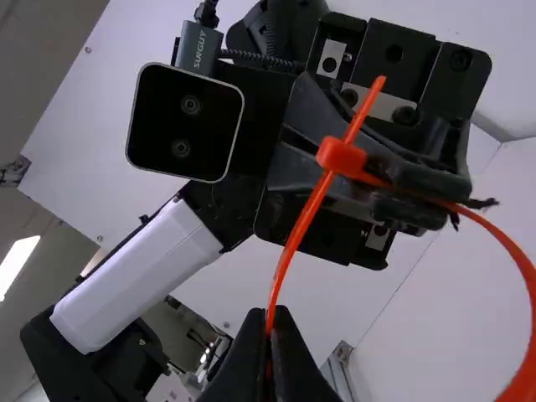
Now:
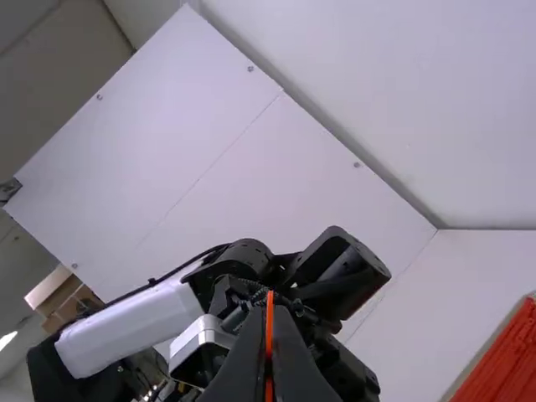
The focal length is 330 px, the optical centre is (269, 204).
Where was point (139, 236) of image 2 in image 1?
[159, 198]
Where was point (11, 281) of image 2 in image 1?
[66, 262]
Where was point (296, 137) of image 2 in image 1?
hidden
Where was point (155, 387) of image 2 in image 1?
[211, 344]
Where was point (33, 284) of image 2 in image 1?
[86, 262]
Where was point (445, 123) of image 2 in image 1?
out of view
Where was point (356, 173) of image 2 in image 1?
hidden
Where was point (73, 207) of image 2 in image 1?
[85, 177]
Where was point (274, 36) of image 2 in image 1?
out of view
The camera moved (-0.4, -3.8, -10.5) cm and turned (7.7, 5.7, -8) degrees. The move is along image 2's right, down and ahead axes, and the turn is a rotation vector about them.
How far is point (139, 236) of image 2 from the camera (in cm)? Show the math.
Match in image 1: (159, 198)
Lens distortion: small
Without the rotation = (159, 198) rotated by (-7.7, -5.7, 8) degrees = (120, 225)
Parallax in x = 120 - 139 = -19 px
Pixels from centre = 120 - 269 = -149 px
Depth = (focal length * move right - pixels from centre * move ahead) / parallax = (330 * (-0.4) - (-149) * (-10.5)) / (-19) = (-132 - 1564.5) / (-19) = -1696.5 / (-19) = 89.3 cm
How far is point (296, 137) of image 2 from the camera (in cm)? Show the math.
Match in image 1: hidden, so can't triangulate
Depth by eye ~ 93.2 cm
